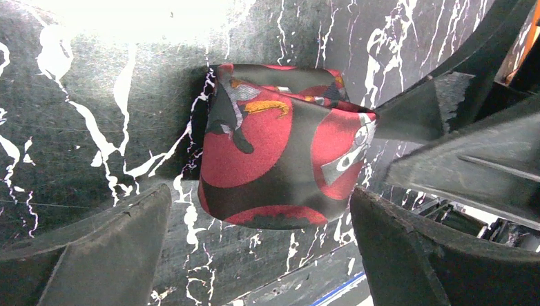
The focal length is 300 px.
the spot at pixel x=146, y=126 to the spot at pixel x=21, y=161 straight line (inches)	2
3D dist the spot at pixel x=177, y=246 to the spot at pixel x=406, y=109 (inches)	7
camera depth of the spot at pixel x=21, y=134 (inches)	5
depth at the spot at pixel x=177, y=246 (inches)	7
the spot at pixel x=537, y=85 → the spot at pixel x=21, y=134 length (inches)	10
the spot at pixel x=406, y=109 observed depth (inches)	8
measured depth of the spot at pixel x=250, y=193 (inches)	6
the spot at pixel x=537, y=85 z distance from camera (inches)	7
